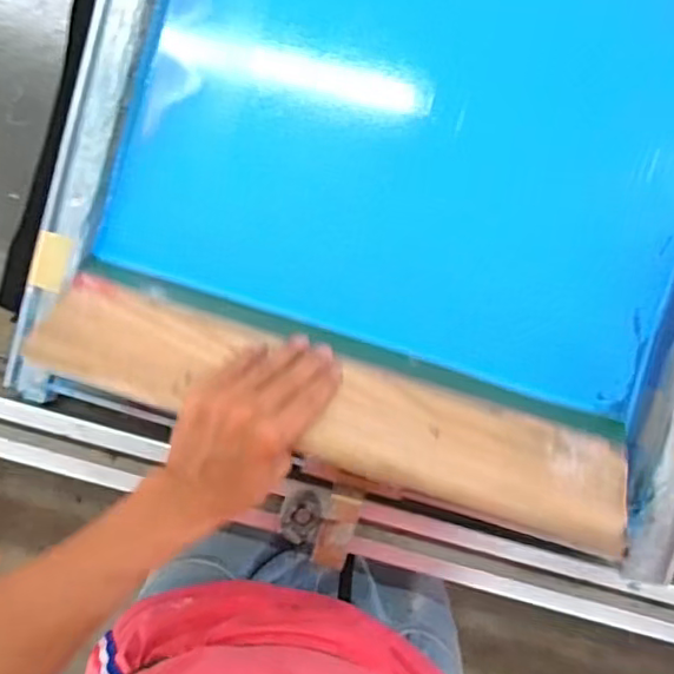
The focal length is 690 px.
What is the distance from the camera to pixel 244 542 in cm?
66.1

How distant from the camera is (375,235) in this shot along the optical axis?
623 mm

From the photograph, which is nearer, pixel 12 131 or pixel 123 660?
pixel 123 660

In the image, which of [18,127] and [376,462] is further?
[18,127]

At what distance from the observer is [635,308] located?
56.5 cm

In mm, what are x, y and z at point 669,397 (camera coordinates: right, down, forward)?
(265, 48, 551)

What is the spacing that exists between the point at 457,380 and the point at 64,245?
1.140ft

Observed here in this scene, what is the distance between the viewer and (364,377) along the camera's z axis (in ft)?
1.80

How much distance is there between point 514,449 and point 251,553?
0.27m

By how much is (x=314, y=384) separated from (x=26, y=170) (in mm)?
329

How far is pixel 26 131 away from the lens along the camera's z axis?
0.60m

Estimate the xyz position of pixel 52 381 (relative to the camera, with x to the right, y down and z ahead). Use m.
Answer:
(-0.247, 0.038, 0.599)

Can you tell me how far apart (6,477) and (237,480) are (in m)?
1.08

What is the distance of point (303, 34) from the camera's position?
58.8cm

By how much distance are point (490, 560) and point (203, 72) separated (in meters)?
0.50

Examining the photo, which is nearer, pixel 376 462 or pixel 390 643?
pixel 376 462

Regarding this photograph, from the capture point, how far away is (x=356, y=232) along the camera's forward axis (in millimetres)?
624

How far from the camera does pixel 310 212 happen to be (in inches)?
24.38

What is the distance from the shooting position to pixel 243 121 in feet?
1.94

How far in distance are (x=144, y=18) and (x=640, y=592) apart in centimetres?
62.8

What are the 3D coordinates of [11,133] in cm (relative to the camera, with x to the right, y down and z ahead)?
(-28.5, -17.8, 60.5)
